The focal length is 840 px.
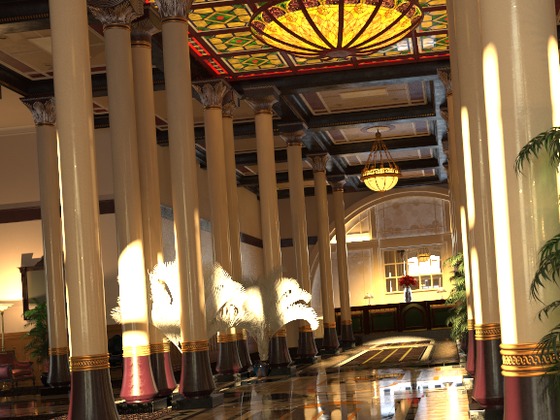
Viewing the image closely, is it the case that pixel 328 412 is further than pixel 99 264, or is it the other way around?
pixel 328 412

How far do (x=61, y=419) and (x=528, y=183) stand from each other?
373 inches

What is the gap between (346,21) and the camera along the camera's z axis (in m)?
13.8

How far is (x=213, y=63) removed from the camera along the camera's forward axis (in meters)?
17.0

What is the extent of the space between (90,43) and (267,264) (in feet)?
17.4

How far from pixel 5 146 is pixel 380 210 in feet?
51.5

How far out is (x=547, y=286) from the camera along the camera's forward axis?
11.8 feet

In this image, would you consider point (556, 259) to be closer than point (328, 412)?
Yes

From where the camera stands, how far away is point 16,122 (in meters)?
21.4

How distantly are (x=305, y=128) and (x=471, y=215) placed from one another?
13656mm

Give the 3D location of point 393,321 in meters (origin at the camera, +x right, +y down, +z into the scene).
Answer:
(4.13, 3.99, 29.78)

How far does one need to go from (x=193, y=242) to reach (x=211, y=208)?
198 inches

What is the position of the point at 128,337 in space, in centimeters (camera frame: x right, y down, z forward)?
(-204, 176, 1182)

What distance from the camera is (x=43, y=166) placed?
17.6m

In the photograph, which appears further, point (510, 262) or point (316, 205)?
point (316, 205)

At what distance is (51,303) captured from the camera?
56.5 feet

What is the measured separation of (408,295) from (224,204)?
578 inches

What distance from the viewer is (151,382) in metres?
11.8

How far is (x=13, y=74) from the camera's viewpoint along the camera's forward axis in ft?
55.8

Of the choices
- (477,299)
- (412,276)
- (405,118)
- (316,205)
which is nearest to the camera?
(477,299)

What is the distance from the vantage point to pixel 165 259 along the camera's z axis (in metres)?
22.3

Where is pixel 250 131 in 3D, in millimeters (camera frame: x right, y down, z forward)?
(-719, -1967, 22057)

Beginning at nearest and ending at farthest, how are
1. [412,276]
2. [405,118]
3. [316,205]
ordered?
[405,118]
[316,205]
[412,276]
